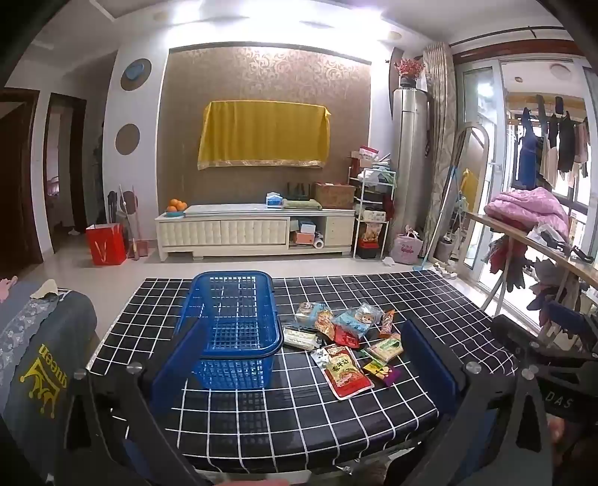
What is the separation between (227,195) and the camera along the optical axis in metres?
2.043

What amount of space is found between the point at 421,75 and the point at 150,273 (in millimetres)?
3255

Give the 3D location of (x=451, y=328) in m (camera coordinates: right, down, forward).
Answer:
(0.437, 0.228, 0.543)

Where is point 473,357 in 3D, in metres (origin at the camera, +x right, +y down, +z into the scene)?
(0.439, 0.275, 0.420)

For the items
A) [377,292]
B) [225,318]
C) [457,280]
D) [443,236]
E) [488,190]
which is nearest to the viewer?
[225,318]

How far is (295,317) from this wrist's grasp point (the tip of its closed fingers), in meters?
0.451

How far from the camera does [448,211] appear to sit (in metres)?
2.090

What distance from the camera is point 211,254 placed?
1.862 m

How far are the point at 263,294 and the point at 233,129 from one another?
1777 mm

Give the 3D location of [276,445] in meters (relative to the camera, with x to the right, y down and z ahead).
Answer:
(-0.041, 0.306, 0.262)

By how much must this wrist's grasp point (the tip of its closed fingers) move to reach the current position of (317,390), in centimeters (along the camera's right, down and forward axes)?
(2.9, 23.2, 24.8)

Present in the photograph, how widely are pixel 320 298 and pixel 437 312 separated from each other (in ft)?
1.264

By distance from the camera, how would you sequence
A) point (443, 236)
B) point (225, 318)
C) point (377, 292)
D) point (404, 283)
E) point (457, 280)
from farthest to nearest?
point (443, 236), point (457, 280), point (404, 283), point (377, 292), point (225, 318)

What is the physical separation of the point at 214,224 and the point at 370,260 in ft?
4.677

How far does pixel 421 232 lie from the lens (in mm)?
2163

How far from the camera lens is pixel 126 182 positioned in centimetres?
170.4

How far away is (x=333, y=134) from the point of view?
2031 mm

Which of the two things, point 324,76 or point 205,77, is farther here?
point 324,76

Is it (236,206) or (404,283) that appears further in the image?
(236,206)

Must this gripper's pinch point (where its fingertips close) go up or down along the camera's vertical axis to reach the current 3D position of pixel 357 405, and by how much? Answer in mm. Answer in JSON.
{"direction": "down", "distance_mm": 249}

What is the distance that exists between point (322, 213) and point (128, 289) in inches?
67.23

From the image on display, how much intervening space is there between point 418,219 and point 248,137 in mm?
1828

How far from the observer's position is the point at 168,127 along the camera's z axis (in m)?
1.666

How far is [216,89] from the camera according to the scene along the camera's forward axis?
1.637m

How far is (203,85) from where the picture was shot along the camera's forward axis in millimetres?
1587

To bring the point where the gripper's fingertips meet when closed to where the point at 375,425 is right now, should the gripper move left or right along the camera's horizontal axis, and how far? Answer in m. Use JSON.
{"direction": "right", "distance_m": 0.126}
